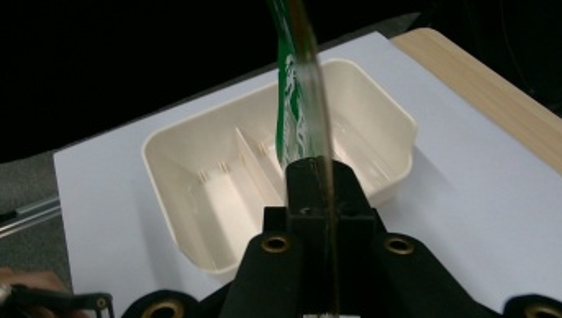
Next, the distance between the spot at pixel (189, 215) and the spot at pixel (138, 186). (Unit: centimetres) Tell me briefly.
Straight line: 8.9 centimeters.

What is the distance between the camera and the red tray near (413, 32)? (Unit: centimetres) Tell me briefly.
I'd need a view that shows the red tray, and this one doesn't.

